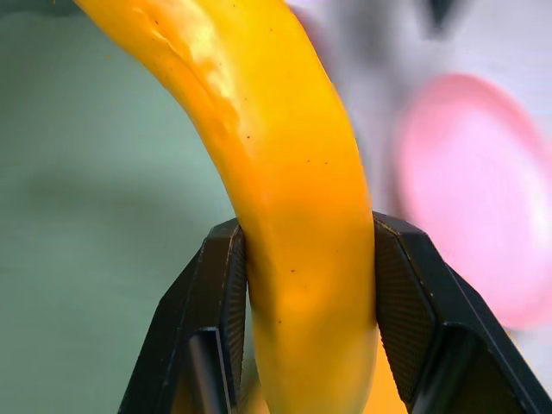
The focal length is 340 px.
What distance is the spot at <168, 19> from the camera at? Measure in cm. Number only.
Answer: 6.8
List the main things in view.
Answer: curved yellow-orange object, black gripper jaws, pink oval object, green surface
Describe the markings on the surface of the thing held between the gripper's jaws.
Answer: It has a few tiny dark specks scattered over a smooth, shiny surface.
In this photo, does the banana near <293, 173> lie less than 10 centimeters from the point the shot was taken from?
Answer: yes
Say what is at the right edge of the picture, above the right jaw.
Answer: a blurry pink oval object
